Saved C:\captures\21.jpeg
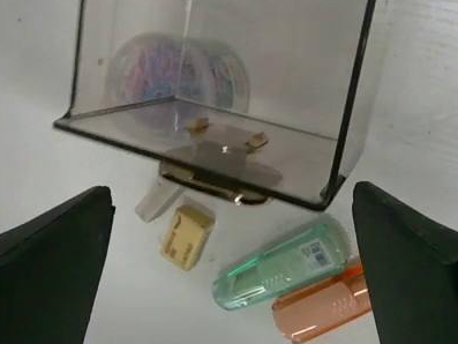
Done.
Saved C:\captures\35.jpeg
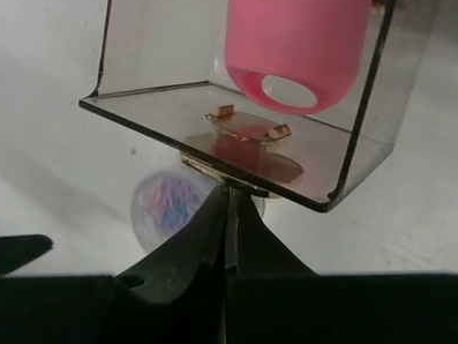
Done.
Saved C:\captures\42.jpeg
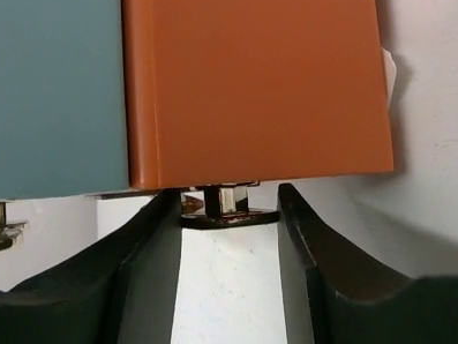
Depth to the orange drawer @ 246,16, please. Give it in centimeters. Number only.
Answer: 10.7
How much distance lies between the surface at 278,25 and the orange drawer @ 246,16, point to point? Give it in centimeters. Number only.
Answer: 0.9
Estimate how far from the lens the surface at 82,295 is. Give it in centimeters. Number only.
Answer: 6.6
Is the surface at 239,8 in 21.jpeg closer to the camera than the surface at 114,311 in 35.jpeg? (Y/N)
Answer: N
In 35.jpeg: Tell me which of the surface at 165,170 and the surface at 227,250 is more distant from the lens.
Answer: surface at 165,170
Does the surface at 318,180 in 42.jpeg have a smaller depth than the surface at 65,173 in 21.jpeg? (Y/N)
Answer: Y
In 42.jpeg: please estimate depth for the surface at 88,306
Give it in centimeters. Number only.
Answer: 6.4
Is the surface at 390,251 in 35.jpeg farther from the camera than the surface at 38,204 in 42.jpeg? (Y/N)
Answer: N
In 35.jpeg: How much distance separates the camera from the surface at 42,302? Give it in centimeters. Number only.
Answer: 3.4
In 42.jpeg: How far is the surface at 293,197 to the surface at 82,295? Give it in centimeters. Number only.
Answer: 7.5
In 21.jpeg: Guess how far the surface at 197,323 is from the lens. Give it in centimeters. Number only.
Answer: 29.9
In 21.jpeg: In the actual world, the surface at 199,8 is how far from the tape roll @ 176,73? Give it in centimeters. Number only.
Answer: 4.0
